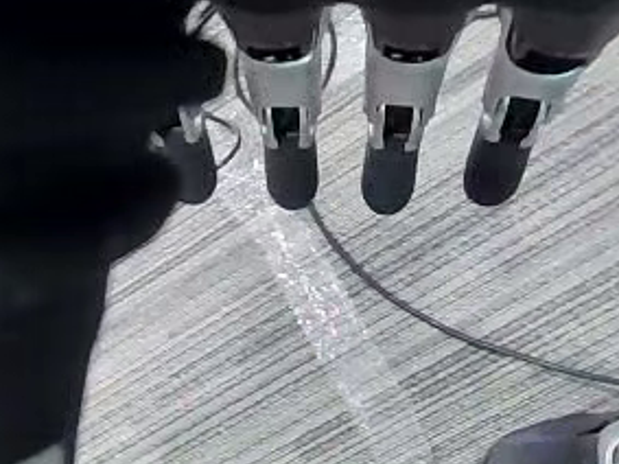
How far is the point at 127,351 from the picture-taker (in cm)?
68.0

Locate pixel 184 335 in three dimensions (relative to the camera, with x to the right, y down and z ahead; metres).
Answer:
(-0.128, 0.107, 0.667)

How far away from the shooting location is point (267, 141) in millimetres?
173

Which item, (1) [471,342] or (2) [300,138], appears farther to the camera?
(1) [471,342]

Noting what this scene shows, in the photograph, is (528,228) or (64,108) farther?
(528,228)

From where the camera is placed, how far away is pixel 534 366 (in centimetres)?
56.4

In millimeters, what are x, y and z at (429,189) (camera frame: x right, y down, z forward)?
(111, -37, 632)

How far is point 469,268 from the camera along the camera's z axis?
0.601 meters

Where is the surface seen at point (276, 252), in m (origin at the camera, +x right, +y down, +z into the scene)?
(-0.033, 0.022, 0.661)

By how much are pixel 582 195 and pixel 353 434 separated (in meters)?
0.290

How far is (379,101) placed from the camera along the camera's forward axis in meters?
0.164

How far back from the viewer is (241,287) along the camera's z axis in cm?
66.2

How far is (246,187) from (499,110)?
54.8 centimetres

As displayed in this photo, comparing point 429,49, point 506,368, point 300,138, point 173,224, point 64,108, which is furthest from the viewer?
point 173,224

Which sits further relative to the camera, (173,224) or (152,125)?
(173,224)

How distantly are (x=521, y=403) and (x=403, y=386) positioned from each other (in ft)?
0.333

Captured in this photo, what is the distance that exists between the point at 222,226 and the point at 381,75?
0.545m

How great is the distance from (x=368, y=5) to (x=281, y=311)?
0.566 metres

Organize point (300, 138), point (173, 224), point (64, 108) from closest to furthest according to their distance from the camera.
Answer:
point (64, 108) → point (300, 138) → point (173, 224)

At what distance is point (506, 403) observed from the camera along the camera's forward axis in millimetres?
562

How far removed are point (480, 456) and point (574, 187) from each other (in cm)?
24.7

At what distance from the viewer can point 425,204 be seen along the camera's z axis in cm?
63.0

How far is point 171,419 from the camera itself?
648mm
